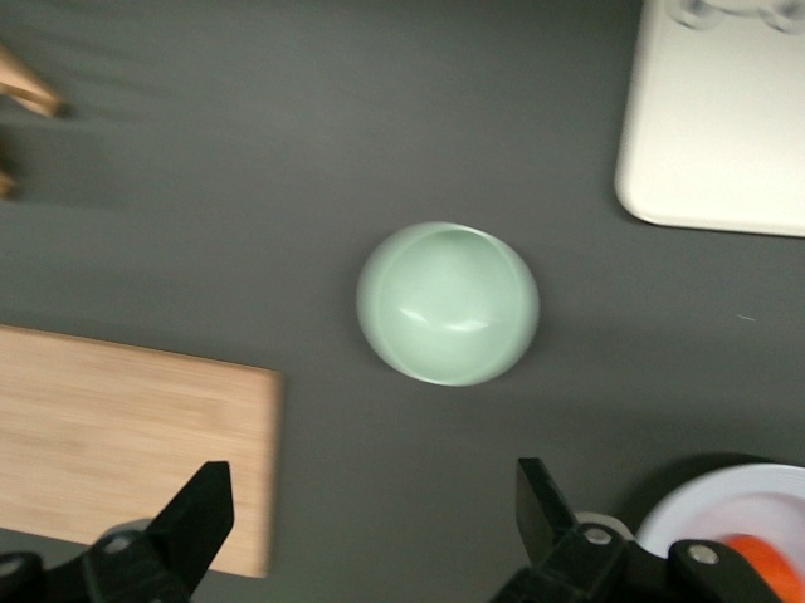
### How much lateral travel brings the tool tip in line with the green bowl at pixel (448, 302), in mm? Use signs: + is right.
48

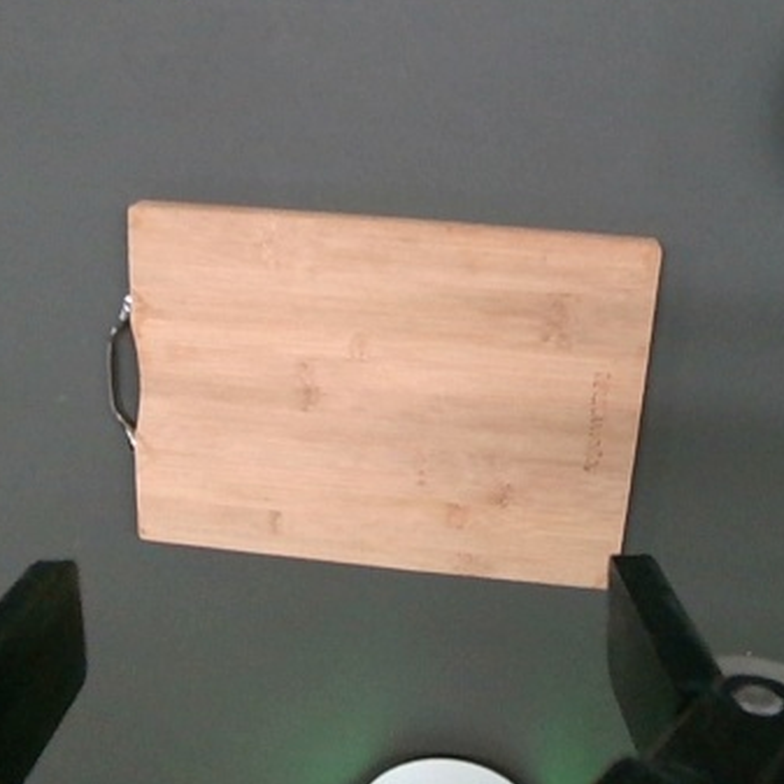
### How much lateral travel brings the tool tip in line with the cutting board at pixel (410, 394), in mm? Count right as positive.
13

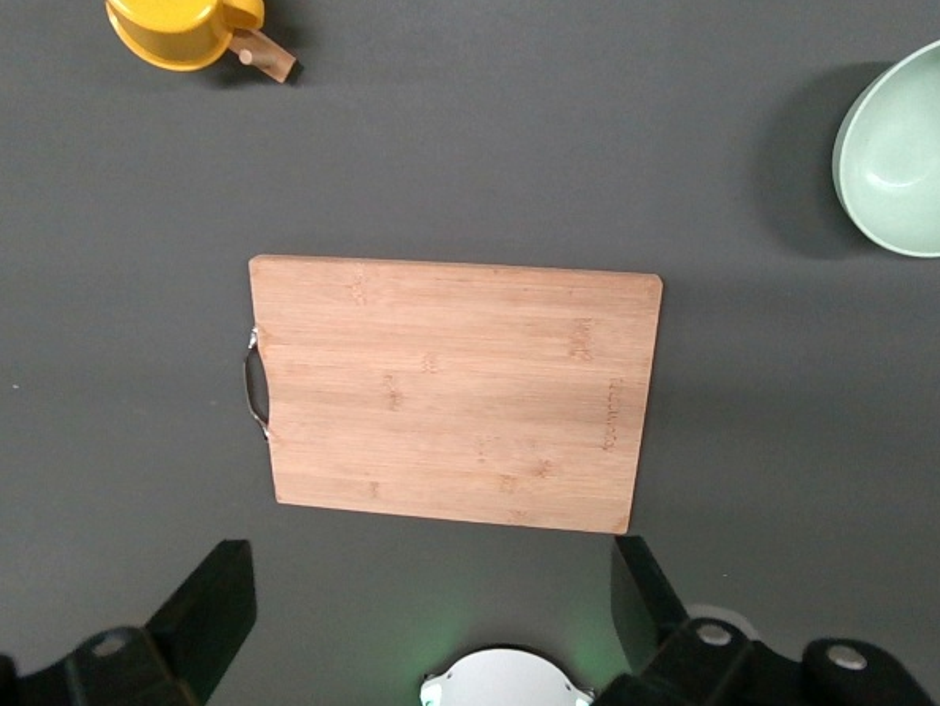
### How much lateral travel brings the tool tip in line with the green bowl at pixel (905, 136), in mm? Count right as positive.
305

